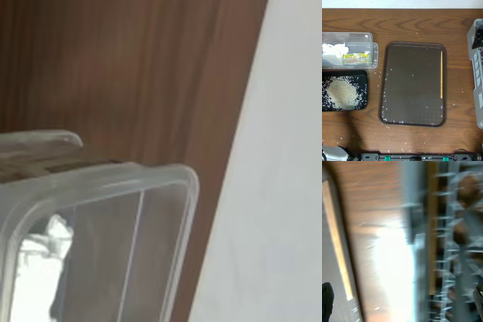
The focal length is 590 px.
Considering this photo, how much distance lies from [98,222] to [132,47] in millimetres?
129

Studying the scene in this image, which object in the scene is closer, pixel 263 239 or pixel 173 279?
pixel 173 279

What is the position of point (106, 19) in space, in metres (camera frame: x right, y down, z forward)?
(-0.036, -0.091, 0.389)

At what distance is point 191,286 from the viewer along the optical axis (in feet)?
1.98

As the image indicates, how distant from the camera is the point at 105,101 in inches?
16.16

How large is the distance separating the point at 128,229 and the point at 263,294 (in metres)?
0.25

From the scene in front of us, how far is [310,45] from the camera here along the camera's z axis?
526mm

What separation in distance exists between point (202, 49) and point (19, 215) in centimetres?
28.6

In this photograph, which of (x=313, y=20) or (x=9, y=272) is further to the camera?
(x=313, y=20)

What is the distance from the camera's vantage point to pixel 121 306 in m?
0.38

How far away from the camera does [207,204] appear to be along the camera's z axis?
0.57 meters

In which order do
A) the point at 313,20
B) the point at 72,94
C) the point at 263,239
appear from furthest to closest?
the point at 263,239
the point at 313,20
the point at 72,94

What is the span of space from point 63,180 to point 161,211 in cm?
9.9

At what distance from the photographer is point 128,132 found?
1.443 feet

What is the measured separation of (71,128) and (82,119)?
0.01 m

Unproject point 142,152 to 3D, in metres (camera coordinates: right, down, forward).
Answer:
(-0.015, -0.007, 0.462)

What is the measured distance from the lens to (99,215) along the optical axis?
36.0 cm

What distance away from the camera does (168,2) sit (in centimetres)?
43.3

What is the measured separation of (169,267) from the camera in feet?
1.16

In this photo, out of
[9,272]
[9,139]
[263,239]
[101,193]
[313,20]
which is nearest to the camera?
[9,272]

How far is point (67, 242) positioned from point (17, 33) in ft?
0.42

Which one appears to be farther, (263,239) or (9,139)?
(263,239)

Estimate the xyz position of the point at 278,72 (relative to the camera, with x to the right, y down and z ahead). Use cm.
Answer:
(9.6, -7.4, 54.4)
